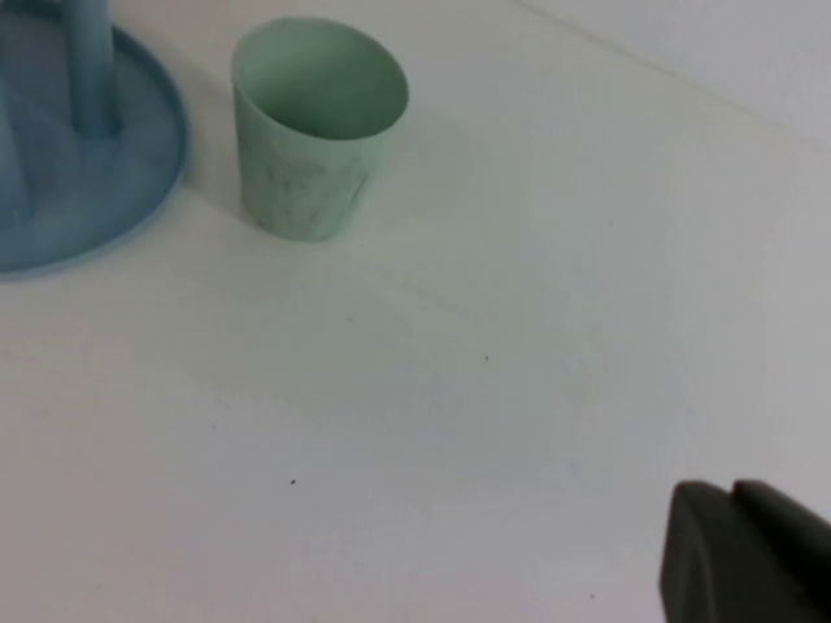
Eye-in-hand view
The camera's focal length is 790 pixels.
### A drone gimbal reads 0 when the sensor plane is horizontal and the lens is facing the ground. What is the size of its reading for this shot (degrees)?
37°.

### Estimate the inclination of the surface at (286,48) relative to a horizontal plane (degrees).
78°.

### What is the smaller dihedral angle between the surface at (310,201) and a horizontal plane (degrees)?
80°.

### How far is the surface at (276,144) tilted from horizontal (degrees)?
84°.

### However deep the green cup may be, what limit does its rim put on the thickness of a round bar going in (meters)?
0.07 meters.

